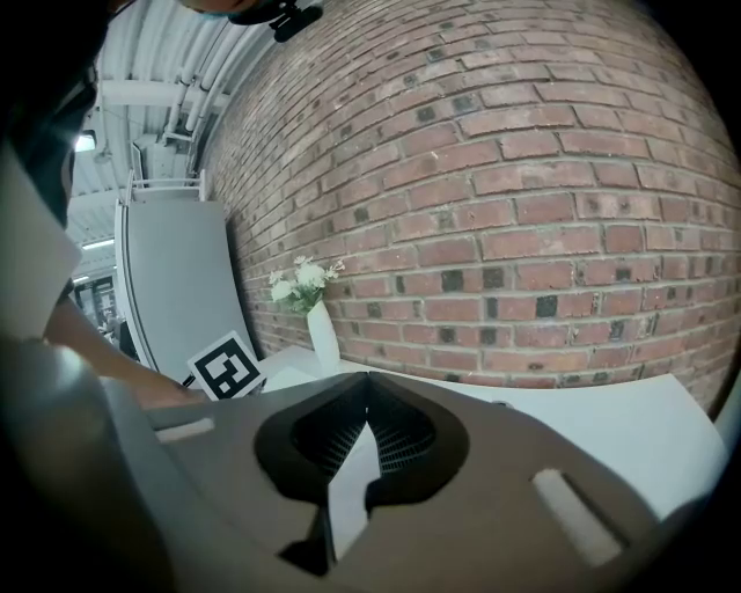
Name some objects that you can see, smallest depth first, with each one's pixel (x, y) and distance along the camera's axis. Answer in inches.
- black white marker board: [225, 370], 5.5 in
- white flower bouquet: [301, 293], 16.6 in
- white vase: [322, 332], 19.2 in

